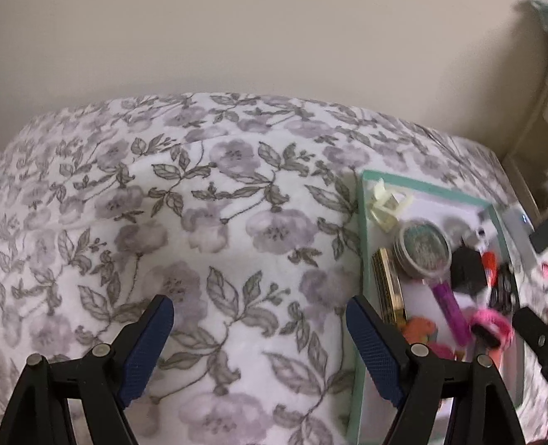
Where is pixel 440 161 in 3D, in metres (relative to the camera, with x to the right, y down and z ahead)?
(0.290, -0.106, 0.367)

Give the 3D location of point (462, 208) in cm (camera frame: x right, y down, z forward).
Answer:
(28.0, -2.2, 30.4)

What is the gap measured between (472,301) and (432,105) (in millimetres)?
389

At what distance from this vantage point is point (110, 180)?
30.9 cm

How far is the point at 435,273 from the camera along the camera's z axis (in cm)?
21.3

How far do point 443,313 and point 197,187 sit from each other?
323mm

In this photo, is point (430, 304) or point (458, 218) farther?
point (458, 218)

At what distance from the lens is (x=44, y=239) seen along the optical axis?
0.243m

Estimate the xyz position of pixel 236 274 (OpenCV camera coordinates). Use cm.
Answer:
(-3.6, 5.1, 24.3)

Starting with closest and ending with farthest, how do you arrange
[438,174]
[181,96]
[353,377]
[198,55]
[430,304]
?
1. [353,377]
2. [430,304]
3. [438,174]
4. [198,55]
5. [181,96]

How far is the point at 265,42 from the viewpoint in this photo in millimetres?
374

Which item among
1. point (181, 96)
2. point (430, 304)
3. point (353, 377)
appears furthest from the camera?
point (181, 96)

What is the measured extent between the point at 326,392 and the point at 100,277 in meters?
0.256

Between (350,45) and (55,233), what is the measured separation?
0.549 meters

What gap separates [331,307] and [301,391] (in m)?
0.083

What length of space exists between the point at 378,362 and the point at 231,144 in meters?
0.333

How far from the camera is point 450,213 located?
0.984ft

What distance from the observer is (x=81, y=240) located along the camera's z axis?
250 mm

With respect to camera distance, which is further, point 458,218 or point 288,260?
point 458,218

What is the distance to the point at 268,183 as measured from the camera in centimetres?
31.3

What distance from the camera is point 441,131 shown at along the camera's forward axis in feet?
1.418

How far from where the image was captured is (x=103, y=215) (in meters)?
0.275
